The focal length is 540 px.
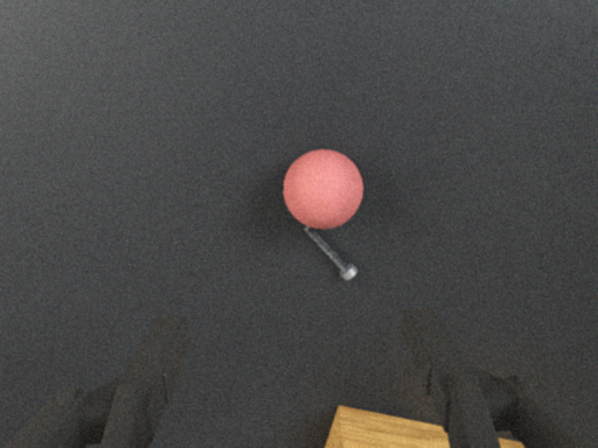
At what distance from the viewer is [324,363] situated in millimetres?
273

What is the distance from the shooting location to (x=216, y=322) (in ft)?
0.870

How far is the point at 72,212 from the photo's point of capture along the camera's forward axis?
246 mm

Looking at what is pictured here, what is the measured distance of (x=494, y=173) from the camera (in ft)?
0.789

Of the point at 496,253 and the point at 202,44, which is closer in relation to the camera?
the point at 202,44

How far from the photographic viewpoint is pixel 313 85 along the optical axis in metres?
0.227

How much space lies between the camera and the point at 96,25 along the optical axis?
0.219 metres

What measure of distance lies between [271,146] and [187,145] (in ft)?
0.120

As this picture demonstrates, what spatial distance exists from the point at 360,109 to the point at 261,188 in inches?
2.19

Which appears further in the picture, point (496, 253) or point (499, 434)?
point (499, 434)

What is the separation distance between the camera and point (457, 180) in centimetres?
24.1

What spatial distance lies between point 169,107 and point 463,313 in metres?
0.167

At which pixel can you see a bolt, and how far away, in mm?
[333,254], 247 mm

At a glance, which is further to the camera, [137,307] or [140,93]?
[137,307]

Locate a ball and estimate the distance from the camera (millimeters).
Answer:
[322, 189], 209 millimeters

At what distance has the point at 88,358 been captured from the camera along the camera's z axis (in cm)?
27.2

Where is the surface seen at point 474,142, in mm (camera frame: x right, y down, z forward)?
(77, -35, 236)

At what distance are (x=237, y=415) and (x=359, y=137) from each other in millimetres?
158

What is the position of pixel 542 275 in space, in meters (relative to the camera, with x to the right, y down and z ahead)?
(0.116, 0.025, 0.257)
